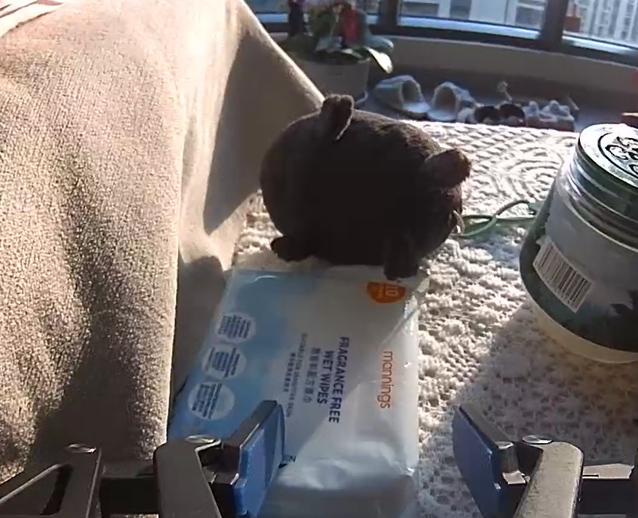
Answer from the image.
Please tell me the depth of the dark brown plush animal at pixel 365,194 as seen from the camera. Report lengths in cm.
21.6
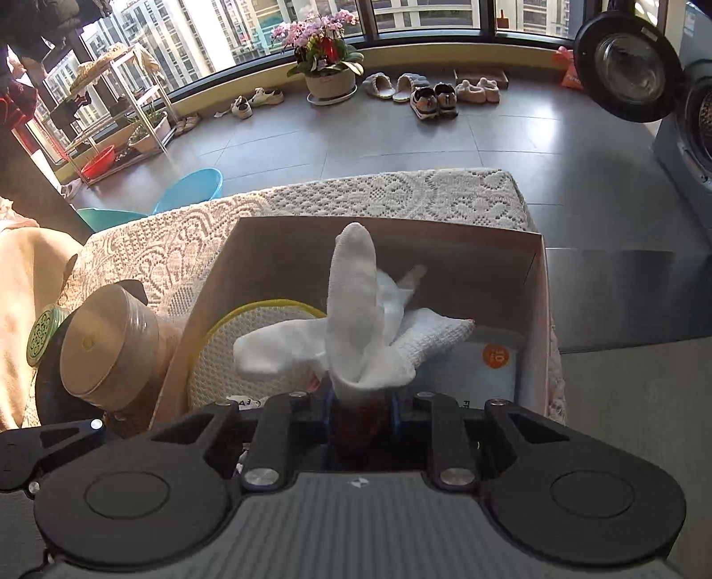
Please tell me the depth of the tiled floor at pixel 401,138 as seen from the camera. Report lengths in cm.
126.4
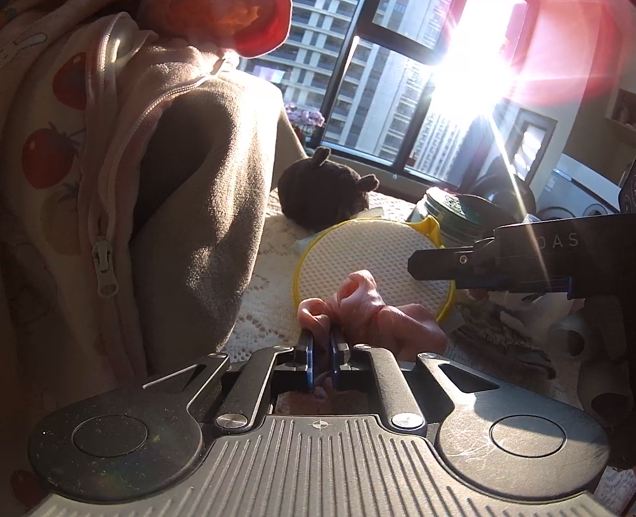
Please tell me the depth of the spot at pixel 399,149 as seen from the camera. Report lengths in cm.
217.5
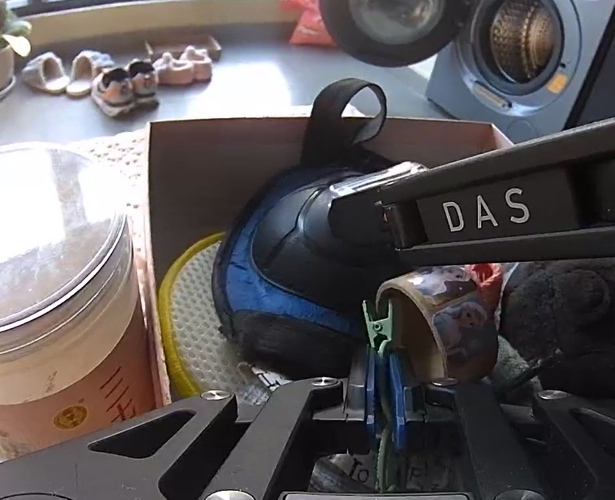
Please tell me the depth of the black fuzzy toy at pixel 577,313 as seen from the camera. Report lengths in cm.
15.1
